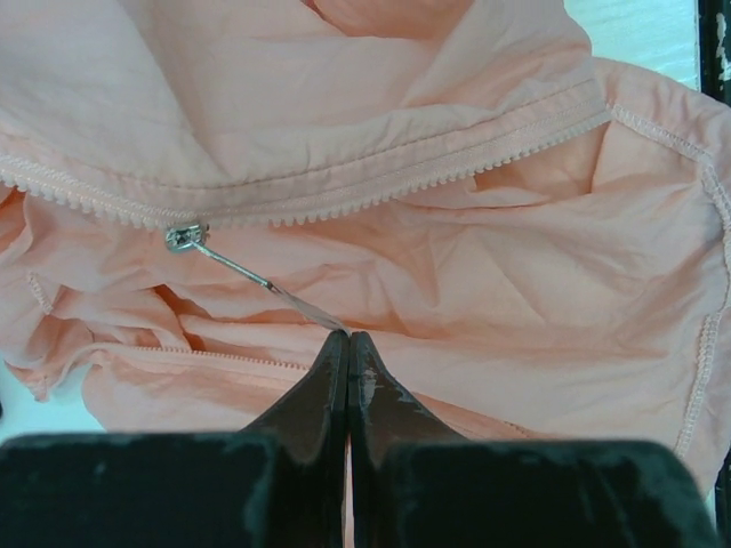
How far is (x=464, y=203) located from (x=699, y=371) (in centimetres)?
12.6

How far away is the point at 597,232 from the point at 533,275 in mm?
40

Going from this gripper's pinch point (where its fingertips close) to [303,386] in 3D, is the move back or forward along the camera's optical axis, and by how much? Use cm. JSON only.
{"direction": "back", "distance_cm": 5.1}

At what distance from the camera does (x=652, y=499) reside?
1.22 inches

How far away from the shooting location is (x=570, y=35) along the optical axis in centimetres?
16.7

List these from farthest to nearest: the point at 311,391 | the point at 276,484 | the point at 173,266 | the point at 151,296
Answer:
the point at 151,296, the point at 173,266, the point at 311,391, the point at 276,484

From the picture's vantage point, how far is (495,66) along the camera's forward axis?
15.9cm

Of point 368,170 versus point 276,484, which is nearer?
point 276,484

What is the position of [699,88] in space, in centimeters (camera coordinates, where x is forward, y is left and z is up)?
(19.3, -13.0, 7.2)

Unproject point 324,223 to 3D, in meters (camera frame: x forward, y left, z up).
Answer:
(0.262, 0.022, 0.027)

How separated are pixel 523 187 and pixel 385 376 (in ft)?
0.481

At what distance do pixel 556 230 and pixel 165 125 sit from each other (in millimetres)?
161

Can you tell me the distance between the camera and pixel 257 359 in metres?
0.294

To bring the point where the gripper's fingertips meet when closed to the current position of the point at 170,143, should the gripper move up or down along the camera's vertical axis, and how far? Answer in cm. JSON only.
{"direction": "up", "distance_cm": 5.4}

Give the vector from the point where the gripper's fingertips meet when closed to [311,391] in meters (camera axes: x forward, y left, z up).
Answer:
(-0.054, 0.006, -0.003)

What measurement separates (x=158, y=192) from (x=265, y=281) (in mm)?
142

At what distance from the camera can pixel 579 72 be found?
6.58 inches

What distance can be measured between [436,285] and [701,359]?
0.387ft

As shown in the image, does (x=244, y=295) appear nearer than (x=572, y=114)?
No

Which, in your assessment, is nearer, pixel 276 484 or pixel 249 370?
pixel 276 484

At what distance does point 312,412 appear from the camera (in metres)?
0.084

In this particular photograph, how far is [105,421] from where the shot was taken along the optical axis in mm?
370

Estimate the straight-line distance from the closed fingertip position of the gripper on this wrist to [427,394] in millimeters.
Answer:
122

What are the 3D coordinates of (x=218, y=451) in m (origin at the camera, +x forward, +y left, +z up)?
(0.033, 0.010, -0.012)

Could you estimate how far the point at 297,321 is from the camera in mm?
281

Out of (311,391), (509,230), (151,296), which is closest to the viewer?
(311,391)

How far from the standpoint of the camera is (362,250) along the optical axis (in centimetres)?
25.2
